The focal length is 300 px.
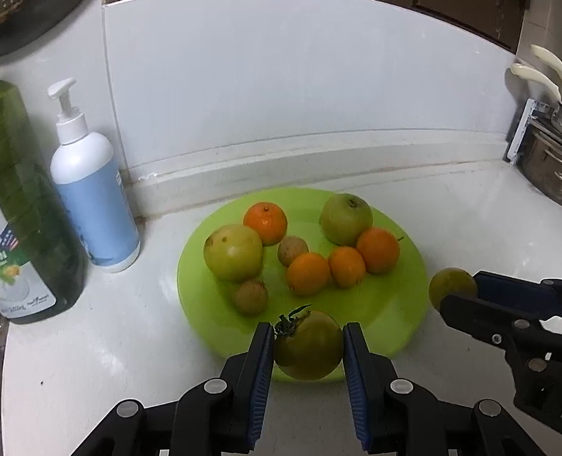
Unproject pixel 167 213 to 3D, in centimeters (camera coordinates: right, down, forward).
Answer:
(-13.5, -1.9, 33.6)

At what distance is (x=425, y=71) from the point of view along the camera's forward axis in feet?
1.150

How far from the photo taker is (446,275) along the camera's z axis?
0.141 m

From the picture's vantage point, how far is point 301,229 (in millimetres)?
306

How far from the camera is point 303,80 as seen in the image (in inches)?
12.29

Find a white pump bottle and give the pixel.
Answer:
(92,203)

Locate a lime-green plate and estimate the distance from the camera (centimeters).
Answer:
(385,322), 21.1 centimeters

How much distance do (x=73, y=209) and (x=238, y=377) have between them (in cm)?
21.4

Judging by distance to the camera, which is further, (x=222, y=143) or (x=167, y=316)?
(x=222, y=143)

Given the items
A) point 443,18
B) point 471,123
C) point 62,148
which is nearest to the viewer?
point 62,148

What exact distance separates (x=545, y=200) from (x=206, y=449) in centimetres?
66.5

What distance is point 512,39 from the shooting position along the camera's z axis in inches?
16.17

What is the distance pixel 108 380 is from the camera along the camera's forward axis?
180 mm

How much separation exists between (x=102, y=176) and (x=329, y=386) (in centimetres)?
23.7

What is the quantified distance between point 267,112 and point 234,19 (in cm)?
11.7

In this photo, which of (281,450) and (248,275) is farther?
(248,275)

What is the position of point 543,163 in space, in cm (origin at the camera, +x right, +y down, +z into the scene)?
(51.8, -14.8, 41.1)

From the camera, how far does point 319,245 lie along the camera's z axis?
28.9cm

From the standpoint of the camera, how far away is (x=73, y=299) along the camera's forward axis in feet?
0.755

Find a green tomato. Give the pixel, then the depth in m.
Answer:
(309, 345), 0.102 m
